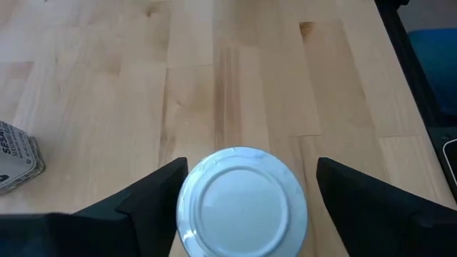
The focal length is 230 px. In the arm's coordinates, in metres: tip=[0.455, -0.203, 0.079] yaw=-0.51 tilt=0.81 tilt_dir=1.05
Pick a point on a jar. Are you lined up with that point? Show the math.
Jar: pixel (241, 201)
Going straight down, the gripper lands at: (251, 171)
Offset right in the image ≈ -0.007 m
Offset up in the image ≈ -0.019 m
Image right, in the arm's axes = (cos(yaw), sin(yaw)) = (cos(-0.51), sin(-0.51)) = (0.873, -0.488)
Image up, in the arm's axes = (-sin(yaw), cos(yaw)) = (0.488, 0.873)
Move = offset right * image right + offset up * image up = -0.007 * (0.873, -0.488) + (-0.019) * (0.488, 0.873) = (-0.015, -0.013) m
New position = tip + move = (0.455, -0.203) + (-0.015, -0.013) = (0.440, -0.216) m
Distance to move = sqrt((-0.015)^2 + (-0.013)^2) = 0.01985 m
Lined up (within 0.02 m)? 0.01985 < 0.02, so yes
